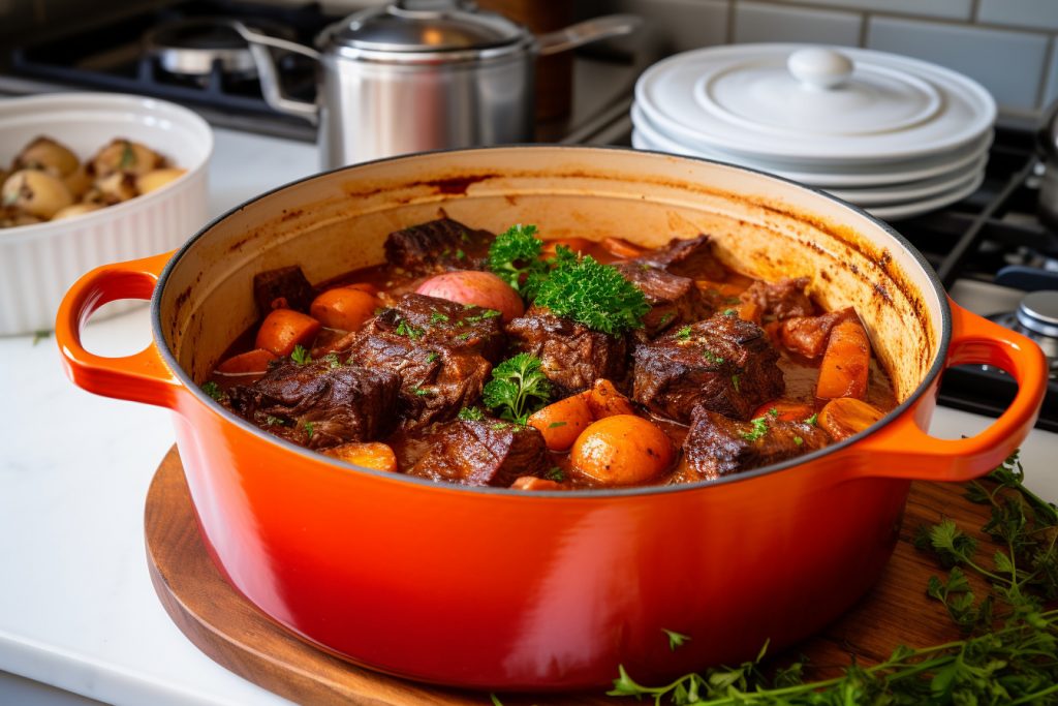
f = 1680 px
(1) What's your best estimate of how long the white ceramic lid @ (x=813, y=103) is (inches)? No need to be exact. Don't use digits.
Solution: Seven inches.
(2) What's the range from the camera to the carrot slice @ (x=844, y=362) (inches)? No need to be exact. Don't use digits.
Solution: Twenty-six inches.
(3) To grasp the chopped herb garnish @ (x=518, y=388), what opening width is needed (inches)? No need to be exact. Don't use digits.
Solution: One inch.
